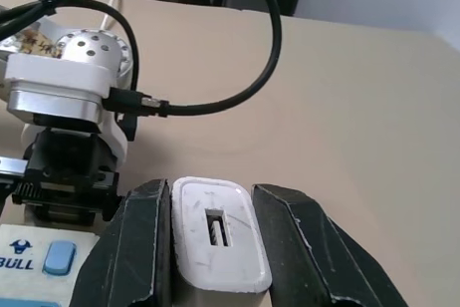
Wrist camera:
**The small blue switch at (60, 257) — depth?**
0.197 meters.

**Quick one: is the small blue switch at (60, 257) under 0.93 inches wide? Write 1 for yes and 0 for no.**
1

